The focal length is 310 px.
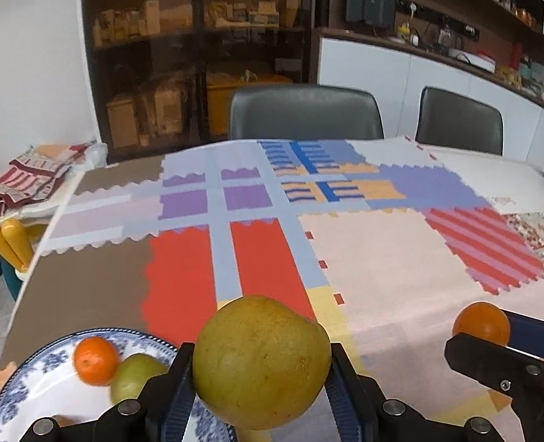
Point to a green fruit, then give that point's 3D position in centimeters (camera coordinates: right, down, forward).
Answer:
(133,379), at (-8.8, 9.7, 15.9)

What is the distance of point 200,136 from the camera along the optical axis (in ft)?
3.89

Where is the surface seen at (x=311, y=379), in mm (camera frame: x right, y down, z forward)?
(13, 49, 85)

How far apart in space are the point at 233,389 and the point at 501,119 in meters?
1.19

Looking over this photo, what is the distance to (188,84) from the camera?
114.8cm

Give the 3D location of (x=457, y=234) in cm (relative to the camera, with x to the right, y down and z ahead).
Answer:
(26.7, 0.9, 38.3)

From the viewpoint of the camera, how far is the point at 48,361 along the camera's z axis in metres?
0.19

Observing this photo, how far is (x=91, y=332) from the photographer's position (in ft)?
0.72

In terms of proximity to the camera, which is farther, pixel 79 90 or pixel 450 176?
pixel 79 90

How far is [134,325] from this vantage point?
24.5 centimetres

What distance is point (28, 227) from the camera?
881mm

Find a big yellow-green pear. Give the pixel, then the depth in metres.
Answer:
[262, 361], 0.080 metres

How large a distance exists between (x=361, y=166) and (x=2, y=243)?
1186 millimetres

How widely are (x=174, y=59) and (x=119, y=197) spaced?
2.966ft

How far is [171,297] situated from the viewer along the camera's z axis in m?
0.28

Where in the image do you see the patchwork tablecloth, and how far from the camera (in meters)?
(388, 257), 0.334 meters

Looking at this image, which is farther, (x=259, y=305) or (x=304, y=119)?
(x=304, y=119)

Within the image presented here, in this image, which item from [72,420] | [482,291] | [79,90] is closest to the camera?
[72,420]

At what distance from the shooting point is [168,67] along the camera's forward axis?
107.7cm

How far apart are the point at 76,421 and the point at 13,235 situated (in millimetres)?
994
